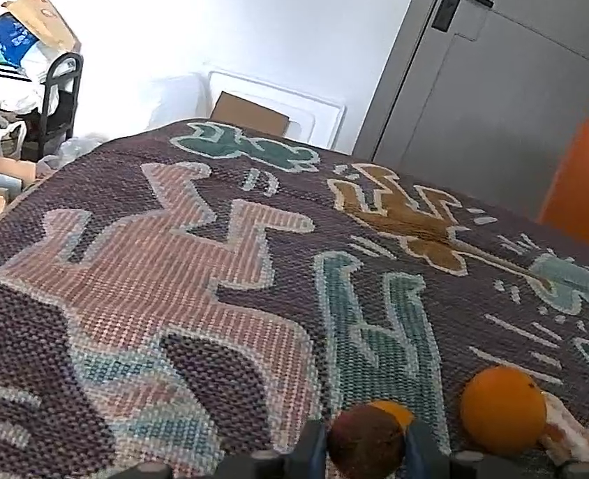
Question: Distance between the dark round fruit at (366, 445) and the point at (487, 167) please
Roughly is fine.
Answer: ~1.72 metres

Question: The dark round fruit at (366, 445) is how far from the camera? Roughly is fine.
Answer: ~0.13 metres

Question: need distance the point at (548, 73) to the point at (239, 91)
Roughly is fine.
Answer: ~1.03 metres

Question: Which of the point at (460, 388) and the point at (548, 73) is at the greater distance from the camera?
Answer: the point at (548, 73)

